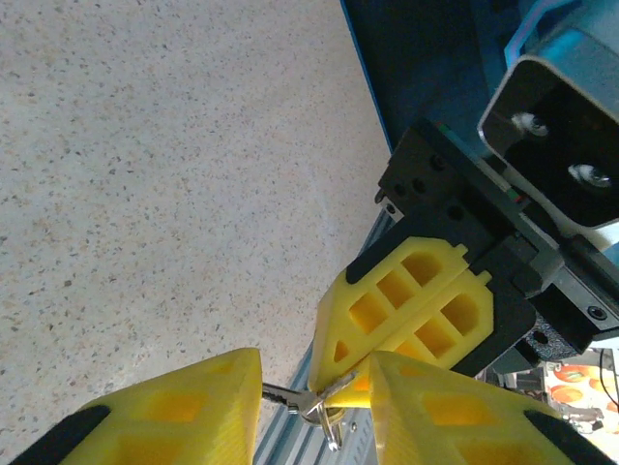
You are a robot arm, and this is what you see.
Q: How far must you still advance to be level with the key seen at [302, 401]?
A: The key seen at [302, 401] is 1.4cm ahead.
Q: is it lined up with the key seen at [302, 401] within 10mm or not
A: No.
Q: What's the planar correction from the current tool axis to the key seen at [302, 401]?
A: It's 0.4cm to the left and 2.9cm down.
